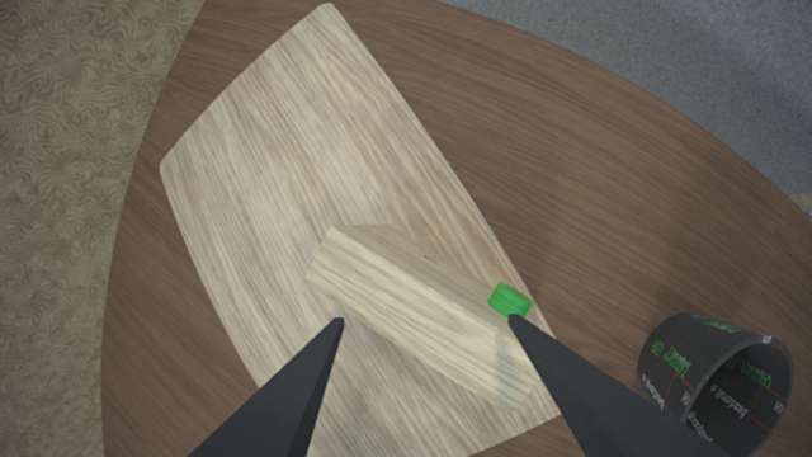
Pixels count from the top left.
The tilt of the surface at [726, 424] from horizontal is 86 deg.
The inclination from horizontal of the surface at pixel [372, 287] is 0 deg.
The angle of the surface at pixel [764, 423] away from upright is 5 deg.
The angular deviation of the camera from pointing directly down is 15 deg.
